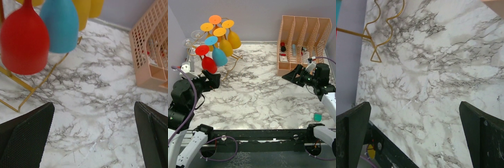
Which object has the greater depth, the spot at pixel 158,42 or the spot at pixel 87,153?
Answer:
spot at pixel 158,42
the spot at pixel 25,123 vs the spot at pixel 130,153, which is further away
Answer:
spot at pixel 130,153
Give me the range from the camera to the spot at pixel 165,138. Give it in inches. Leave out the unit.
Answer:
2.9
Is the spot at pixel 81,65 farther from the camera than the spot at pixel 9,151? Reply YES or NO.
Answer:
YES.
